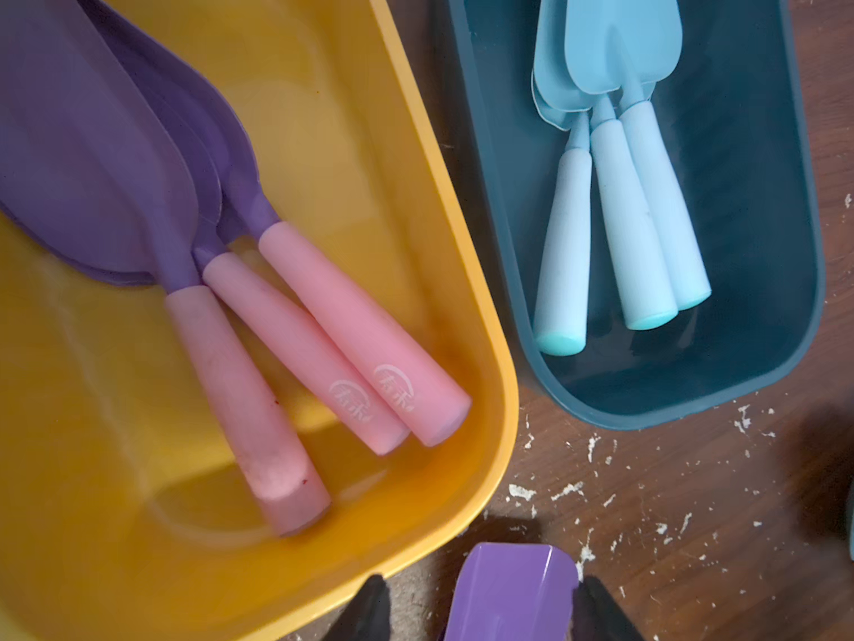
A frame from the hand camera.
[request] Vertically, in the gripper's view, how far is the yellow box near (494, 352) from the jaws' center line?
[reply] 0.026 m up
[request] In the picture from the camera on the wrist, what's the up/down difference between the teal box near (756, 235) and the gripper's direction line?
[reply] 0.048 m up
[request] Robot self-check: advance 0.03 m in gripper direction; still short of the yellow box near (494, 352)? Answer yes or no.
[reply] Yes
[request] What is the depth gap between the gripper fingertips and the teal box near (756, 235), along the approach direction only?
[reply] About 0.155 m
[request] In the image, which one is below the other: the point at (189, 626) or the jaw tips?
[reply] The point at (189, 626)
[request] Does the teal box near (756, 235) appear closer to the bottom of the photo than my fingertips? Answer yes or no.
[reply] No
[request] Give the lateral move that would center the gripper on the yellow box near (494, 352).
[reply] 0.006 m right
